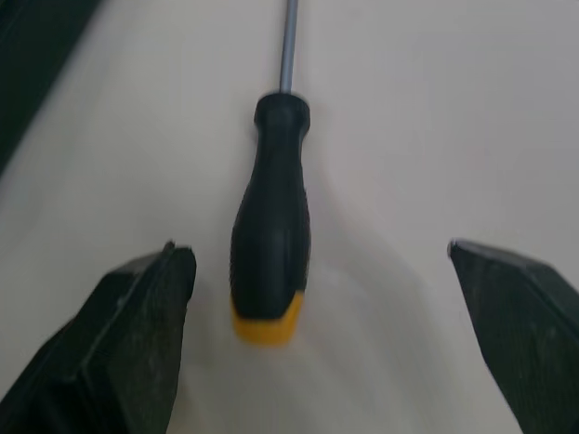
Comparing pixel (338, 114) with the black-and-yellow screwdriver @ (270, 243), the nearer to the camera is the black-and-yellow screwdriver @ (270, 243).
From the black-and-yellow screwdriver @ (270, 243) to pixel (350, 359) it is 4.2 cm.
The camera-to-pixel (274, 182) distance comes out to 10.9 cm.
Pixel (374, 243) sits 11.7 cm from the camera.
